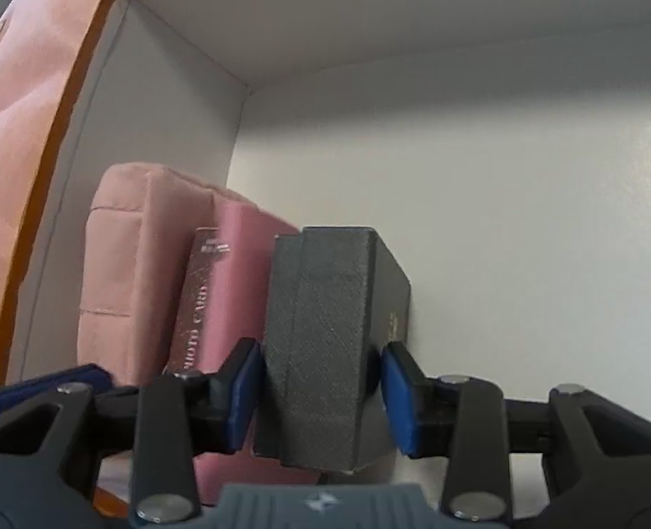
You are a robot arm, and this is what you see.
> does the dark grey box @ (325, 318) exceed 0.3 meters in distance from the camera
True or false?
False.
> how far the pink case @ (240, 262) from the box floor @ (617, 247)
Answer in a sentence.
A straight line from the pink case @ (240, 262) to the box floor @ (617, 247) would be 0.137 meters long.
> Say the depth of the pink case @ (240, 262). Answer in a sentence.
The range from the camera to the pink case @ (240, 262) is 0.191 meters.
